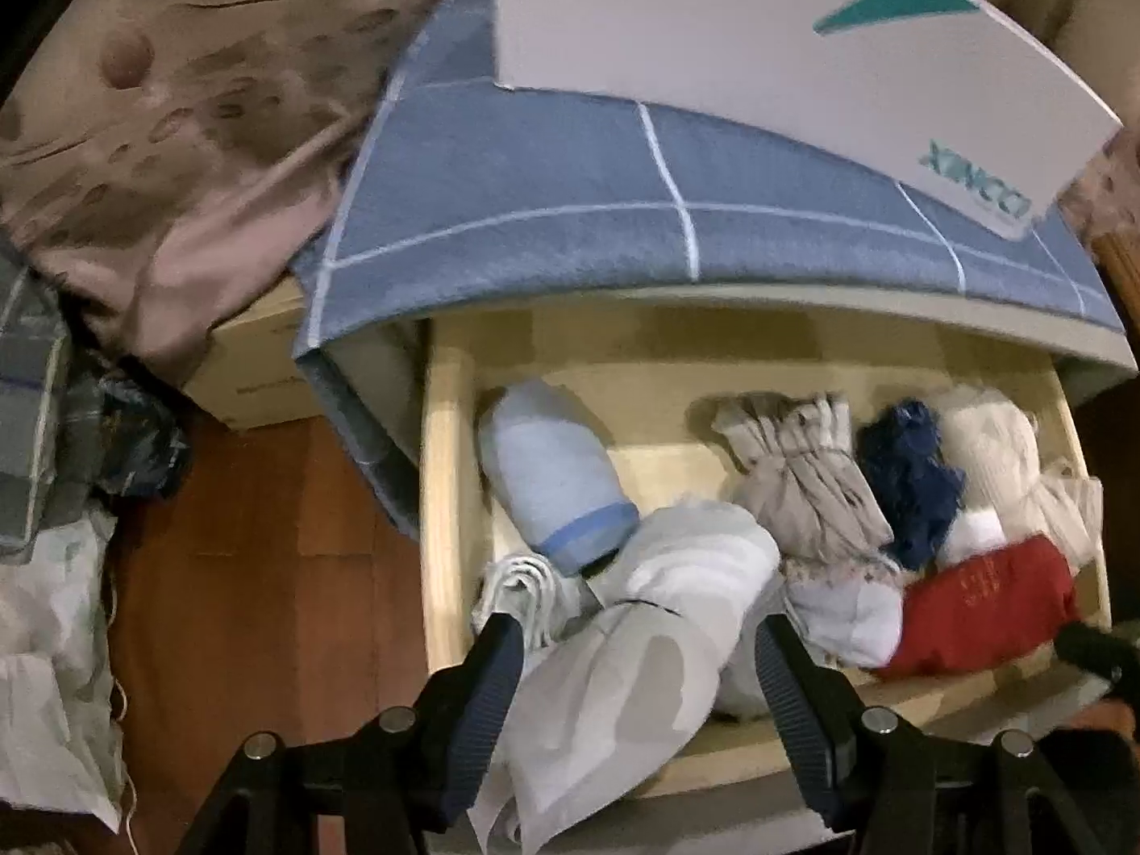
Where should a robot be, right or left of the cardboard box at (248, 381), to pull it away from the side edge of the picture it's nearest?
(a) right
(b) left
Answer: a
Scanning sideways across the image, starting from which edge, left or right, would the cardboard box at (248, 381) turn up sooner?
(a) left
(b) right
Answer: a
